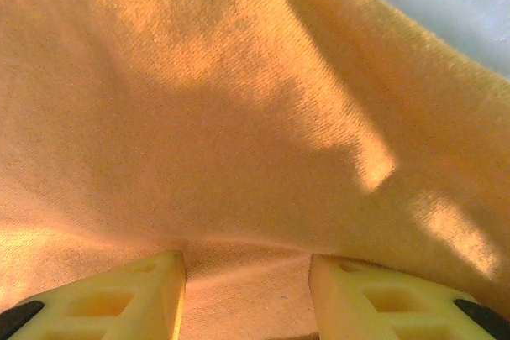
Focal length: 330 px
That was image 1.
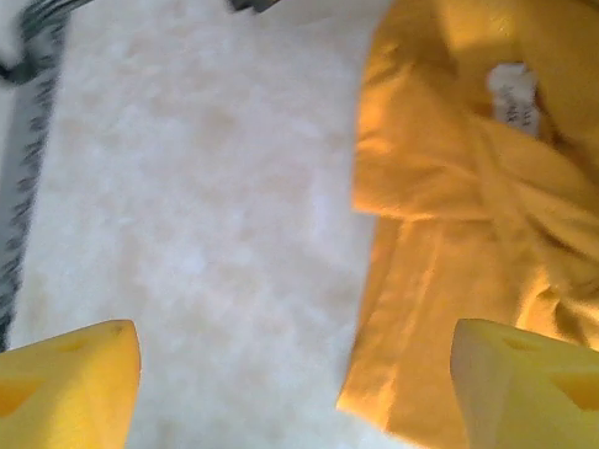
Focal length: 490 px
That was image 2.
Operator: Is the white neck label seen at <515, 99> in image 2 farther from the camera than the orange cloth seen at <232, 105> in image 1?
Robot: Yep
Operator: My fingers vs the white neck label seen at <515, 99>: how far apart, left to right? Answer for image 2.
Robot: Right by 9.2 cm
